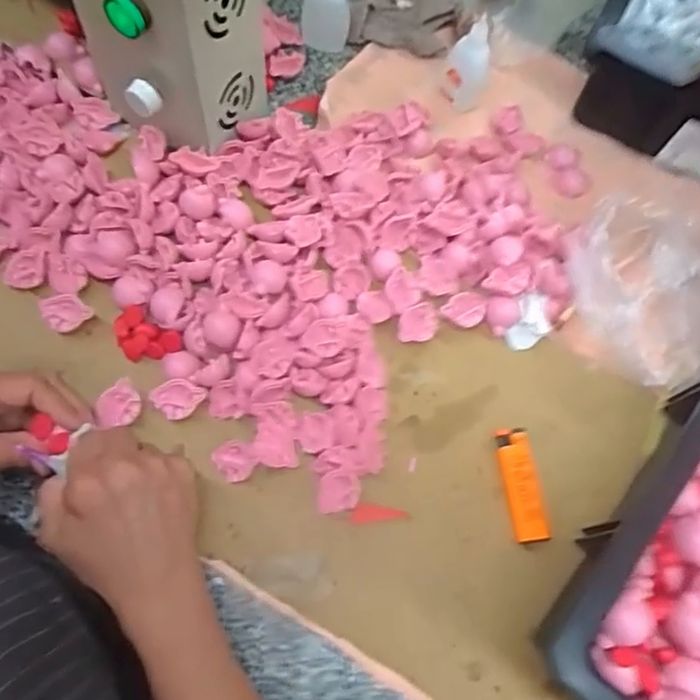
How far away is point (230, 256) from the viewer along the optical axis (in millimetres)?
476

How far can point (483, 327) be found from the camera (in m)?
0.492

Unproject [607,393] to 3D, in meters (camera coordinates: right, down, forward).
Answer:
(0.199, 0.033, 0.469)

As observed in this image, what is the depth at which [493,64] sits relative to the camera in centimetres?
60.9

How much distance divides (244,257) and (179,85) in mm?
141

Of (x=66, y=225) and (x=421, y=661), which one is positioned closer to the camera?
(x=421, y=661)

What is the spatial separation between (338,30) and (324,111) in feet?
0.366

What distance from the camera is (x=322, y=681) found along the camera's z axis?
0.396m

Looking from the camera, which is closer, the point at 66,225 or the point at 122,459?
the point at 122,459

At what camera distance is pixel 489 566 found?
42.1cm

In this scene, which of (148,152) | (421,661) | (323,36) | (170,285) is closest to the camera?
(421,661)

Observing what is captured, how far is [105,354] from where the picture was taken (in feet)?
1.522

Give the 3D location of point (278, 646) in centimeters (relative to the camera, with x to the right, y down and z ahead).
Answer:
(-4.7, 19.5, 40.0)

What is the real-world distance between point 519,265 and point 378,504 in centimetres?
21.7

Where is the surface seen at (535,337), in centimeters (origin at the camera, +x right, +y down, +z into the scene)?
(14.9, -1.0, 48.9)

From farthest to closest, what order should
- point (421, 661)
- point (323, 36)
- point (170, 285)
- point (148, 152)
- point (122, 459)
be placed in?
point (323, 36) > point (148, 152) > point (170, 285) > point (421, 661) > point (122, 459)

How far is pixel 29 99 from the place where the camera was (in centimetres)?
52.4

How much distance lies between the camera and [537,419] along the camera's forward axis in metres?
0.463

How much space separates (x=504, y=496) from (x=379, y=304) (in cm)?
17.3

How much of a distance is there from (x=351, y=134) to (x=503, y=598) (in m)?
0.402

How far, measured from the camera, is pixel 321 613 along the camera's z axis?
41.0cm

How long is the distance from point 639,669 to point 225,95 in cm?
48.7

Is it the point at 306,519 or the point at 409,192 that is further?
the point at 409,192
